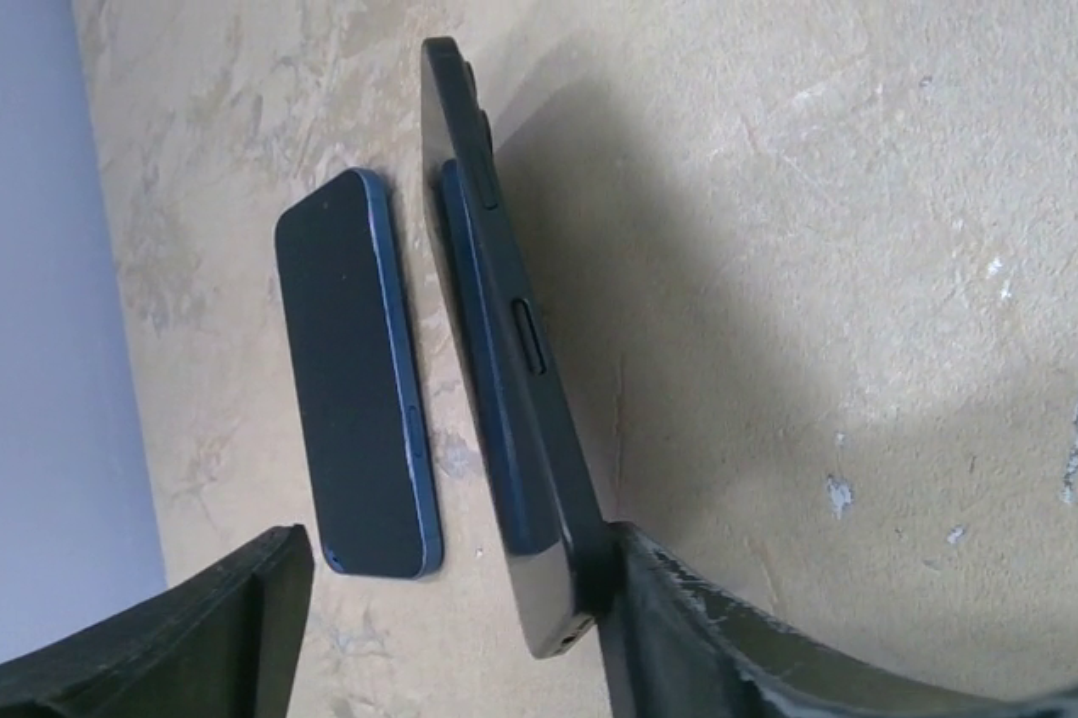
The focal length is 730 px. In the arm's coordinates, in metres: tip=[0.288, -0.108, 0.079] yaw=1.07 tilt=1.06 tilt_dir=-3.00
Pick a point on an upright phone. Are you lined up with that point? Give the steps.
Upright phone: pixel (511, 375)
Where the gripper would land if it went straight down: (512, 526)
Error right in the image ~ 0.014 m
Error up in the image ~ 0.033 m
Image right, in the arm's axes = (cos(yaw), sin(yaw)) = (cos(1.07), sin(1.07)) = (0.480, 0.877)
Image up, in the arm's axes = (-sin(yaw), cos(yaw)) = (-0.877, 0.480)
Move = error right * image right + error up * image up = 0.014 * (0.480, 0.877) + 0.033 * (-0.877, 0.480) = (-0.022, 0.028) m
Goal = tip + move = (0.288, -0.108) + (-0.022, 0.028) = (0.266, -0.080) m
Distance to move = sqrt((-0.022)**2 + 0.028**2) = 0.036 m
Lined up (within 0.02 m)? 0.036 >= 0.02, so no
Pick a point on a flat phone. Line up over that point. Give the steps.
Flat phone: pixel (359, 375)
Where the gripper would land if it went straight down: (512, 526)
Error right in the image ~ -0.114 m
Error up in the image ~ 0.031 m
Image right, in the arm's axes = (cos(yaw), sin(yaw)) = (cos(1.07), sin(1.07)) = (0.480, 0.877)
Image up, in the arm's axes = (-sin(yaw), cos(yaw)) = (-0.877, 0.480)
Move = error right * image right + error up * image up = -0.114 * (0.480, 0.877) + 0.031 * (-0.877, 0.480) = (-0.082, -0.085) m
Goal = tip + move = (0.288, -0.108) + (-0.082, -0.085) = (0.206, -0.193) m
Distance to move = sqrt((-0.082)**2 + (-0.085)**2) = 0.118 m
Already lined up (within 0.02 m)? 0.118 >= 0.02, so no
